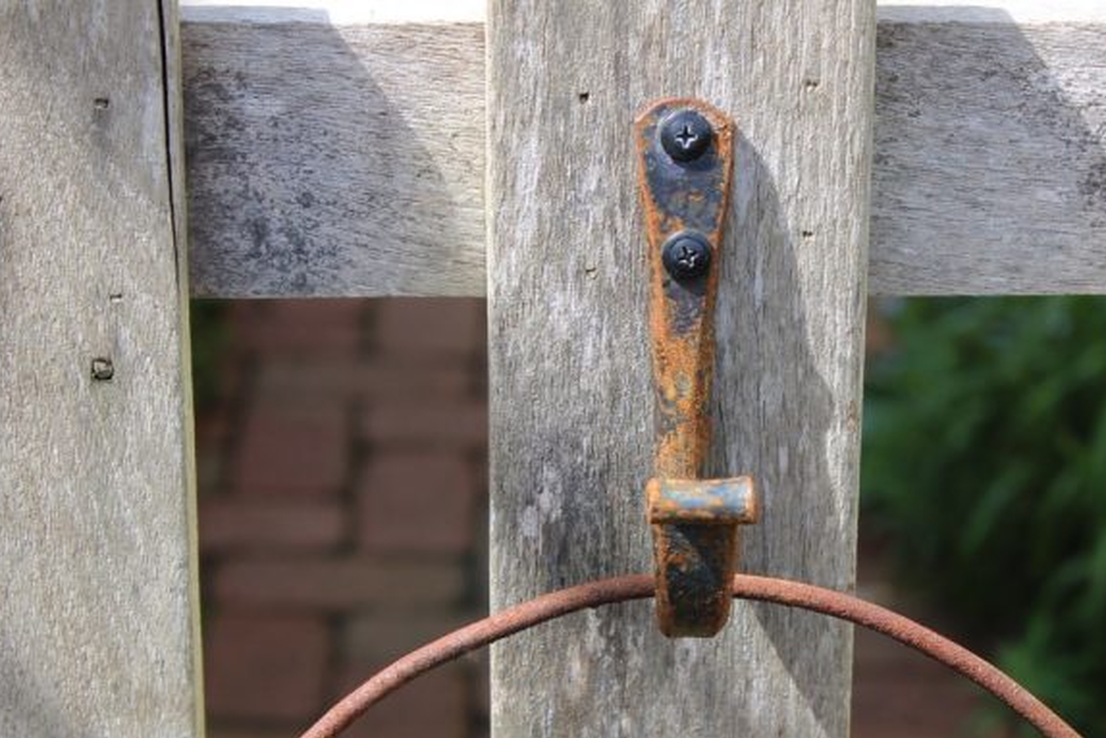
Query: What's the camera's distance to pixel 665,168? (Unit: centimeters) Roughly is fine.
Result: Close to 61 centimeters.
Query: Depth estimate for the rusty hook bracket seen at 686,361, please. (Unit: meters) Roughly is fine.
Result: Approximately 0.61 meters.
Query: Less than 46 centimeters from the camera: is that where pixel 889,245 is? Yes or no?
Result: no
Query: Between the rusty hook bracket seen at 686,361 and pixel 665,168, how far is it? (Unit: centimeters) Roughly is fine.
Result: Best guess: 4 centimeters.
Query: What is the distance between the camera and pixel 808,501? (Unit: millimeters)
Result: It's roughly 630 millimeters from the lens.
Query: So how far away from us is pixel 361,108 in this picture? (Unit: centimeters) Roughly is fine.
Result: The depth is 62 centimeters.
